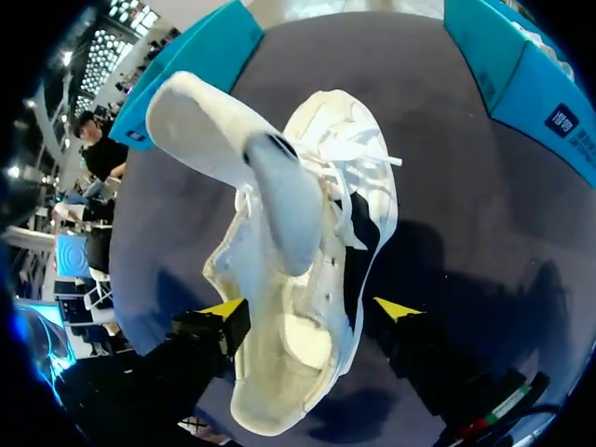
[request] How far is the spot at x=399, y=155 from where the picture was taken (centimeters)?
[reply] around 17.5 centimeters
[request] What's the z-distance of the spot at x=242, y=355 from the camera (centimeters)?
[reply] around 11.0 centimeters
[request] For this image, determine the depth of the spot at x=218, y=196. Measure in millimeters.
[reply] around 244 millimeters
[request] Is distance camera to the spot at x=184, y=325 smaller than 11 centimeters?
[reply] yes
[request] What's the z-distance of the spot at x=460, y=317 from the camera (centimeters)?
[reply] around 13.8 centimeters
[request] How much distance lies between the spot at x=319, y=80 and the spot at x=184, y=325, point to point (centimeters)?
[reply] around 29.6 centimeters
